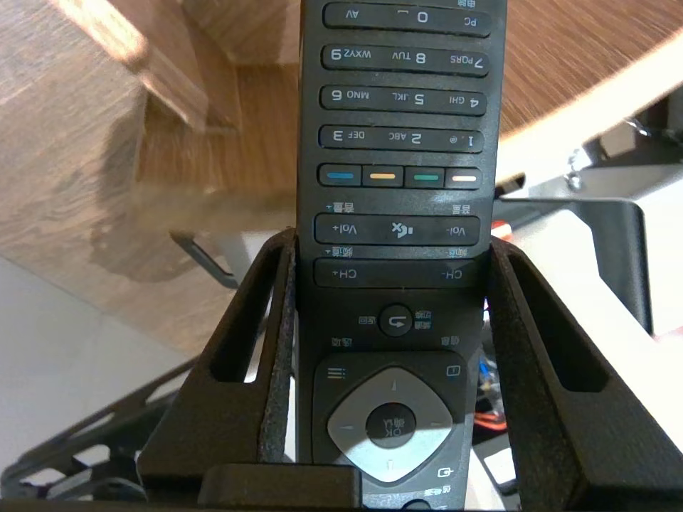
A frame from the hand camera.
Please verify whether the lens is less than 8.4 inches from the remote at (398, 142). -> Yes
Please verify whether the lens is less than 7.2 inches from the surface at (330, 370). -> Yes
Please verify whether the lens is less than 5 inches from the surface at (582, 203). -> No
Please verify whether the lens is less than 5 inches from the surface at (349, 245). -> Yes
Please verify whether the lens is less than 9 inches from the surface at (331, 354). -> Yes
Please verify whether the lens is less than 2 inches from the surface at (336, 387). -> No
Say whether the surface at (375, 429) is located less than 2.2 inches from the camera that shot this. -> No
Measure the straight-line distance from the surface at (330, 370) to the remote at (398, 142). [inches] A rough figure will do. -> 2
